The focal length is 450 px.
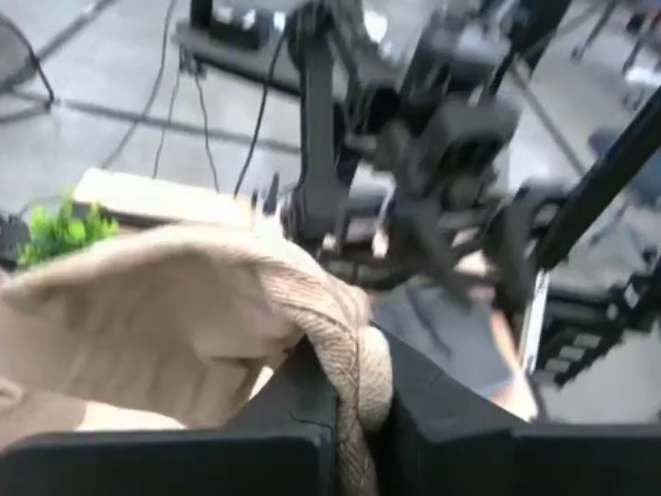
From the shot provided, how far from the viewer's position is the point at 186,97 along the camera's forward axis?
2.724m

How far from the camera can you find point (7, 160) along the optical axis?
6.370ft

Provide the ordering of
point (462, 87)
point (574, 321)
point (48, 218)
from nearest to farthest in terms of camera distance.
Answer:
point (462, 87)
point (48, 218)
point (574, 321)

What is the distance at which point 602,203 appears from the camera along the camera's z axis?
2.074 feet

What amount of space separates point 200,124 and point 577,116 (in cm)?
296.6

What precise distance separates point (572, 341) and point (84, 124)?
240.8cm

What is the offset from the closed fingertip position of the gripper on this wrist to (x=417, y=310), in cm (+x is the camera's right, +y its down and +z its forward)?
(12.4, 7.2, 55.3)

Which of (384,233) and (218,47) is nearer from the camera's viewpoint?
(384,233)

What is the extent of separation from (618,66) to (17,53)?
4887mm

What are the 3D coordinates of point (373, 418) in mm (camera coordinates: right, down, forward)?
(7, 28, 73)

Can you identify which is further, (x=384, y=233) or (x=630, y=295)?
(x=630, y=295)

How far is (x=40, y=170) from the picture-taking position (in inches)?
76.86

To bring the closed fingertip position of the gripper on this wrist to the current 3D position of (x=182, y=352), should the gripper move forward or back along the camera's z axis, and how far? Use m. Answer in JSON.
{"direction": "forward", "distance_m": 0.034}

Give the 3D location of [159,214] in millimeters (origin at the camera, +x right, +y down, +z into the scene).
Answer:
(-292, -57, 738)

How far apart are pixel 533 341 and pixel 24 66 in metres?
2.510

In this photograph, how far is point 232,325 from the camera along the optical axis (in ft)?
0.435

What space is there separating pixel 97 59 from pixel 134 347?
10.733 feet

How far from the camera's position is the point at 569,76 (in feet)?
13.987

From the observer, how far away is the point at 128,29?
321.0 cm

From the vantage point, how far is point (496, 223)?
36.0 centimetres

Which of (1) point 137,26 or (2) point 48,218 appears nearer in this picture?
(2) point 48,218

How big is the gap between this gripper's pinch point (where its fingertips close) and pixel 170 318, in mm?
59

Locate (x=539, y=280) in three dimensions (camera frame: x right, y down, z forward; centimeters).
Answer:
(33.2, 5.2, 73.9)

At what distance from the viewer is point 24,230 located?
54.6 cm

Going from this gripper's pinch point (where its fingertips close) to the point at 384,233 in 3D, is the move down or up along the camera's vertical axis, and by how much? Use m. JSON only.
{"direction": "up", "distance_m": 0.032}

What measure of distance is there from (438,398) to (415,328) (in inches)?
23.88

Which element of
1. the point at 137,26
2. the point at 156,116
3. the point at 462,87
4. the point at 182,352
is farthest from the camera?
the point at 137,26
